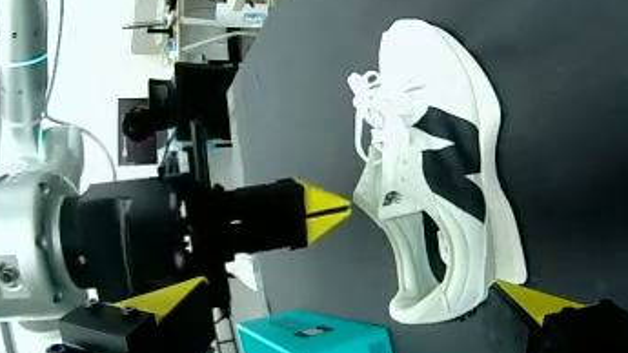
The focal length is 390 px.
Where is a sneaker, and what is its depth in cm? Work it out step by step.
Position in the image: (428, 106)
Edges: (359, 180), (494, 158)
Size in pixels = sqrt((494 - 359)^2 + (180 - 158)^2) = 137 px
True size: about 12.0 cm
Depth = focal length * true size / size in pixels = 390 * 12.0 / 137 = 34.2 cm
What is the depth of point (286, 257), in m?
0.81
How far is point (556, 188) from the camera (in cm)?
28.4
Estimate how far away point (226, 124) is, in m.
2.19
